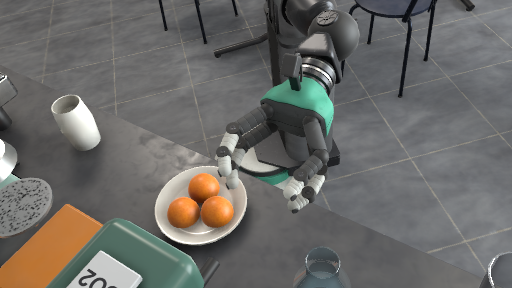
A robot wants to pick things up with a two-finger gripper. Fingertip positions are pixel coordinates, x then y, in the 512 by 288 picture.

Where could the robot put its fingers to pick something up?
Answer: [[51, 126], [92, 106]]

